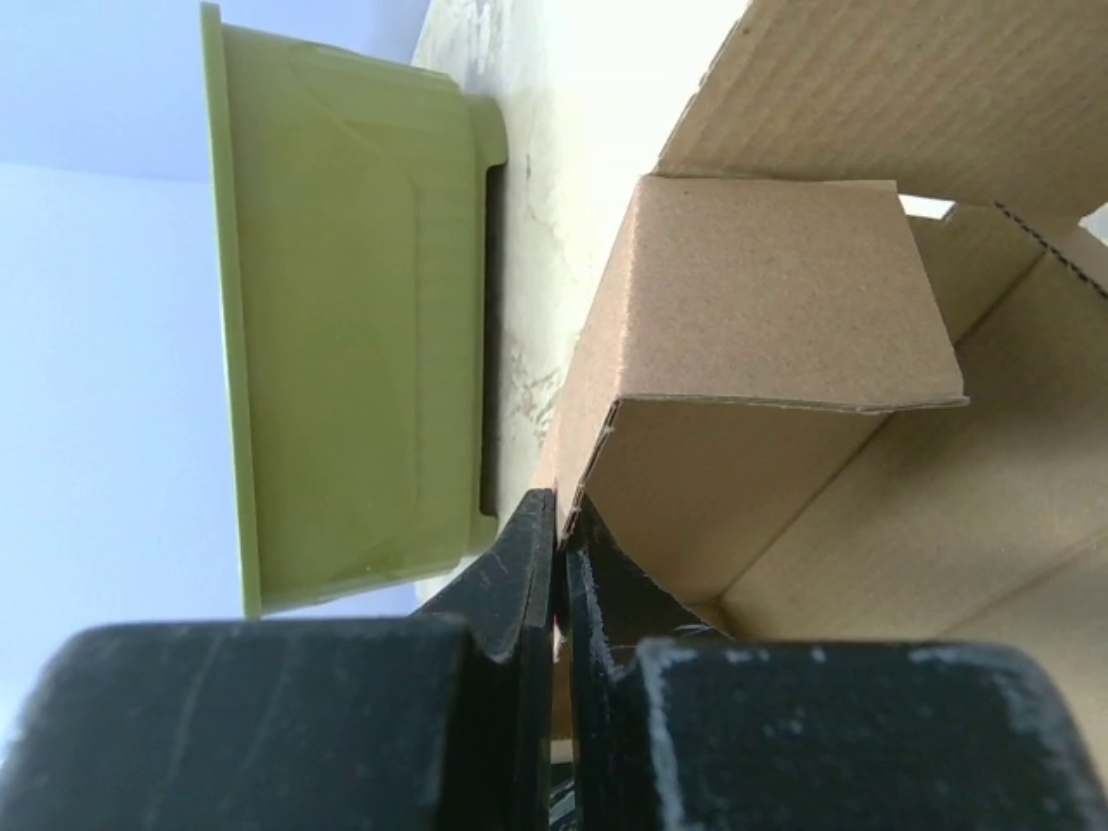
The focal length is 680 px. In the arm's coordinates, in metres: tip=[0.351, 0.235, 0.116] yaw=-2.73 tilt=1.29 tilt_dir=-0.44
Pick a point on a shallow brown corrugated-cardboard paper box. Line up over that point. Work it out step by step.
Shallow brown corrugated-cardboard paper box: pixel (771, 445)
Going straight down, the gripper lands at: (870, 482)
Offset right in the picture ≈ -0.003 m
Offset up in the picture ≈ 0.011 m
Picture right, in the arm's axes = (cos(yaw), sin(yaw)) = (cos(-2.73), sin(-2.73)) = (-0.916, -0.400)
Picture up, in the arm's axes = (-sin(yaw), cos(yaw)) = (0.400, -0.916)
Move = offset right × picture right + offset up × picture up = -0.003 × (-0.916, -0.400) + 0.011 × (0.400, -0.916) = (0.007, -0.009) m
Target = tip + move = (0.351, 0.235) + (0.007, -0.009) = (0.358, 0.226) m
Length of the move = √(0.007² + (-0.009)²) = 0.011 m
Already lined up (within 0.02 m)? 0.011 < 0.02, so yes
